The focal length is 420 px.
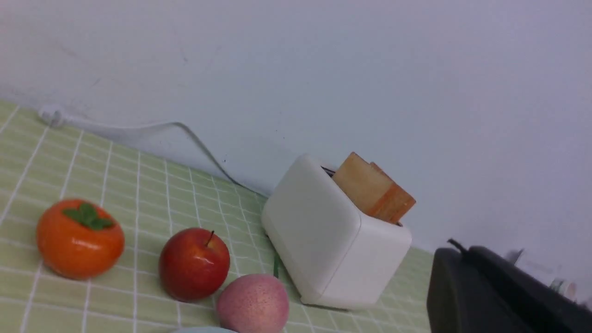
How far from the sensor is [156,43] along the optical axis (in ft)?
2.367

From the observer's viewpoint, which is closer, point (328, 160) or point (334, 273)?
point (334, 273)

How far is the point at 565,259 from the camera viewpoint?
4.560 feet

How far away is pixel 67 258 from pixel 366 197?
39.1cm

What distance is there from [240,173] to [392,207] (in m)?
0.378

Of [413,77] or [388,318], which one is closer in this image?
[388,318]

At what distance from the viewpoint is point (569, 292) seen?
1.359 metres

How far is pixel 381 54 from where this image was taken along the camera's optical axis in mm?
854

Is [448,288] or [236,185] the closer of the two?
[448,288]

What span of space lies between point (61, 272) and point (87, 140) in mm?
342

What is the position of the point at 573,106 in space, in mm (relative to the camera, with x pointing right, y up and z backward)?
(706, 169, -1078)

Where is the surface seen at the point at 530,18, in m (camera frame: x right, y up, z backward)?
(0.506, 0.335, -0.915)

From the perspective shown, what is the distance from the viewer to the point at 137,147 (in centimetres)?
79.4

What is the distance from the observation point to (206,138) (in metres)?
0.827

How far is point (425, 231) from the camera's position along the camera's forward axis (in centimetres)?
113.8

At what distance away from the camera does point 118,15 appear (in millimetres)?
687

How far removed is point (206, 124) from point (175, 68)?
121 millimetres

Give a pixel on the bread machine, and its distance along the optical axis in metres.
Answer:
(324, 240), 0.585 metres
